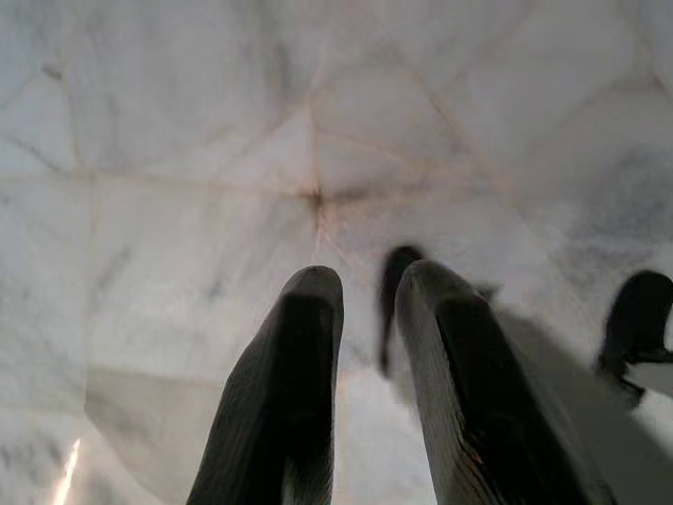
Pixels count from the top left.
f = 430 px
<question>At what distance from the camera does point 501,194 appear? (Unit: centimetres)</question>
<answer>approximately 61.6 cm</answer>
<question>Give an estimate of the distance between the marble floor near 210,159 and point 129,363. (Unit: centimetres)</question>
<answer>approximately 37.0 cm</answer>
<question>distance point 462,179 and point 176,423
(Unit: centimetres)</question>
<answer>approximately 61.0 cm</answer>
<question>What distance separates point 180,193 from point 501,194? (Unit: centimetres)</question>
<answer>approximately 48.7 cm</answer>
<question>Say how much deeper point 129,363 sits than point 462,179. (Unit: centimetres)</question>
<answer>approximately 10.3 cm</answer>
